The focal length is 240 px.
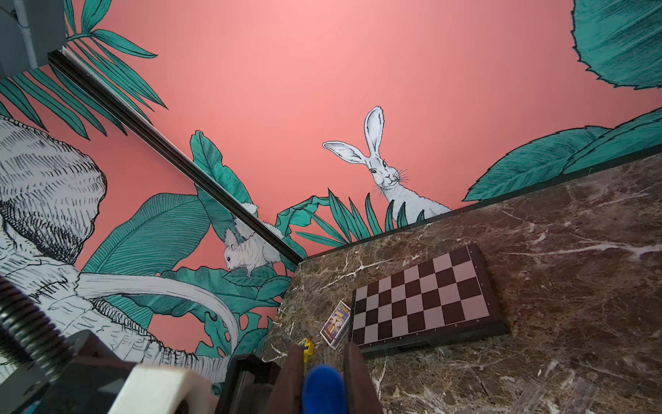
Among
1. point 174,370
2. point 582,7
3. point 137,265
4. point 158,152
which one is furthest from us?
point 158,152

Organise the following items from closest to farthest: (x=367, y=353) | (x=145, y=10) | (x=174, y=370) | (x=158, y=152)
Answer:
(x=174, y=370), (x=367, y=353), (x=145, y=10), (x=158, y=152)

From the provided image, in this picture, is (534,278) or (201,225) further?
(201,225)

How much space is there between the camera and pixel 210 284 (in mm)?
763

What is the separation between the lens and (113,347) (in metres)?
0.566

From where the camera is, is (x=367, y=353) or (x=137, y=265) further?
(x=137, y=265)

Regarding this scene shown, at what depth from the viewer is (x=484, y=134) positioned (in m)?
0.476

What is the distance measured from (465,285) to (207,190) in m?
0.809

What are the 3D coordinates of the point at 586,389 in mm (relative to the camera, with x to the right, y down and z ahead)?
(277, 185, 273)

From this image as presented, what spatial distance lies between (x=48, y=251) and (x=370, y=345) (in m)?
0.755

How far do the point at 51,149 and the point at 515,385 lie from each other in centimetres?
105.3

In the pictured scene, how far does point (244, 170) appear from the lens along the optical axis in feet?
2.521

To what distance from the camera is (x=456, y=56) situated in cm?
41.6

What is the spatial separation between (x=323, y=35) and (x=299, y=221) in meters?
0.524

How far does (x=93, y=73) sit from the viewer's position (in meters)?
0.715

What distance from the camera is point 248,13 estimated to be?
0.477 metres

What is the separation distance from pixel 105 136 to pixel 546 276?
41.88 inches

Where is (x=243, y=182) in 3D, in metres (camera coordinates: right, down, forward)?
(-0.296, -0.075, 0.810)

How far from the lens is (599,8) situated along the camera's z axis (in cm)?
33.6

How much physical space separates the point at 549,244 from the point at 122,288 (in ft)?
3.026

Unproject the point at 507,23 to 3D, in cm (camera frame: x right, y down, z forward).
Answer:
(25.4, -24.7, 37.1)

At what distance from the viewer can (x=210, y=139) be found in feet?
2.404
